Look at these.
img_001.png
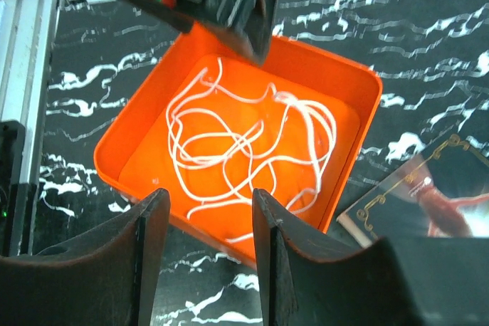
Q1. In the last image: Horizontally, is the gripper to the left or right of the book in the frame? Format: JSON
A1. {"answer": "left"}

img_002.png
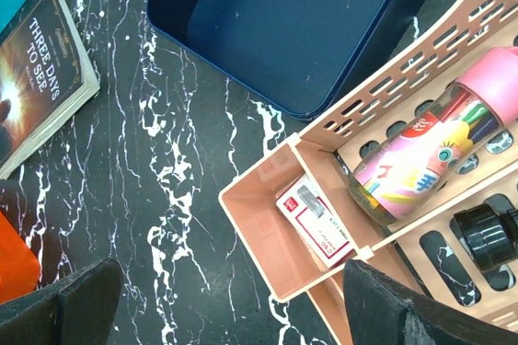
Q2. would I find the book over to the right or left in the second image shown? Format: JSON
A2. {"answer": "left"}

